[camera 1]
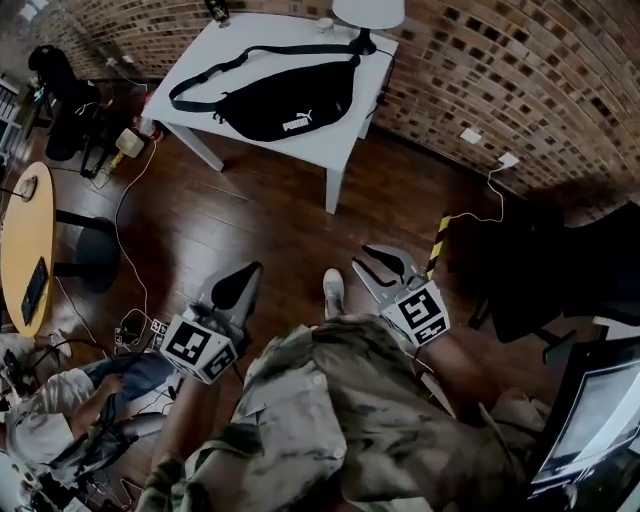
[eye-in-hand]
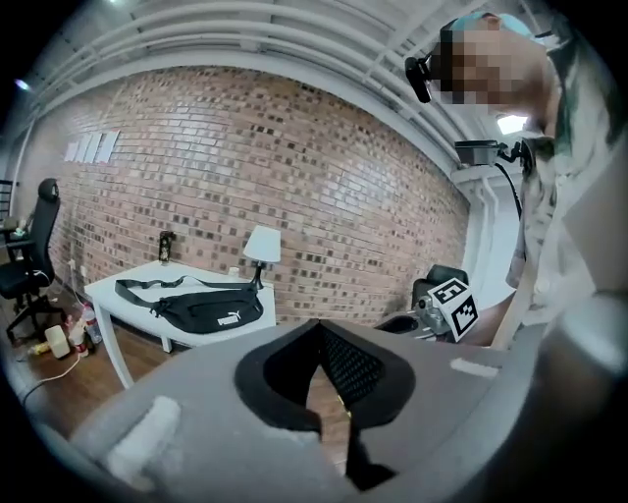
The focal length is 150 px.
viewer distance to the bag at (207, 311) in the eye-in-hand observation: 415 millimetres
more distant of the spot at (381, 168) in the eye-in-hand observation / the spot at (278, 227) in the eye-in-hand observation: the spot at (381, 168) in the eye-in-hand observation
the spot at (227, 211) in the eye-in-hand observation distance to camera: 852 millimetres
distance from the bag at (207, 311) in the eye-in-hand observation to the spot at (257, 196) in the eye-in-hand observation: 729 millimetres
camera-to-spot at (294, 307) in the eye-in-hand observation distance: 1057 millimetres
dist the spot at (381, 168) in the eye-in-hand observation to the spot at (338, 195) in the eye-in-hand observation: 521 millimetres
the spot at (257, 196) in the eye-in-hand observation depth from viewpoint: 896 millimetres
